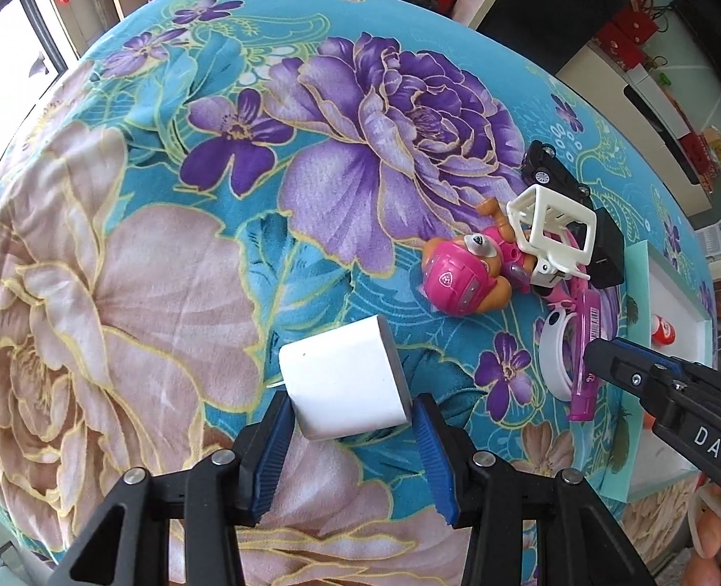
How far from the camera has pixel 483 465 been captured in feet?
0.22

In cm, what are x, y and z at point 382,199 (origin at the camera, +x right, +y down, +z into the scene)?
(1.2, -5.1, 16.1)

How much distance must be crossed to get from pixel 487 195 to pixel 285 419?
0.17 metres

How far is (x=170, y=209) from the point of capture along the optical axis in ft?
0.44

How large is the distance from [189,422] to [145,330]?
4.8 centimetres

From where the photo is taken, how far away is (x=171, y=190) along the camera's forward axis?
13.5 cm

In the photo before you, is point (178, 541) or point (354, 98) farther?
point (354, 98)

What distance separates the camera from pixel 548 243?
0.14 m

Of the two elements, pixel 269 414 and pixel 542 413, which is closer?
pixel 269 414

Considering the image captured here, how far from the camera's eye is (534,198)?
0.471 feet

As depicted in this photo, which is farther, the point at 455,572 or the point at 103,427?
the point at 455,572

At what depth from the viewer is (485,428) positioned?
5.76 inches

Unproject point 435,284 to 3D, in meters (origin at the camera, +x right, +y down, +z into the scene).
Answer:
(0.033, -0.004, 0.134)

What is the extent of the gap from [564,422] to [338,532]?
0.523 ft

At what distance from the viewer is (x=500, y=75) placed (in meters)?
0.22

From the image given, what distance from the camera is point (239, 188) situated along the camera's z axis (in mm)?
146

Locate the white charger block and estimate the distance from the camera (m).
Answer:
(341, 376), 0.109 m

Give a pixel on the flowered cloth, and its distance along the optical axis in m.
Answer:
[92,265], 0.116 m

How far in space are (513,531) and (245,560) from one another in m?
0.14
